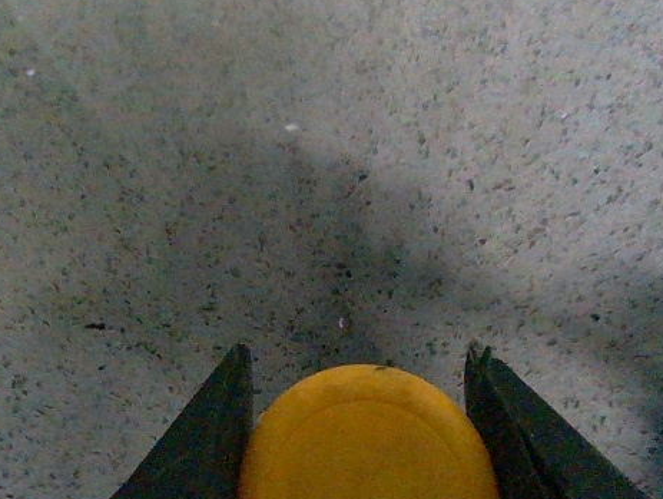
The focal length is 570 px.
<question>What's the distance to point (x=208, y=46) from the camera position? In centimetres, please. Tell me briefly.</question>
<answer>Point (x=208, y=46) sits about 21.3 cm away.</answer>
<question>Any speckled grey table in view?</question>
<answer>yep</answer>
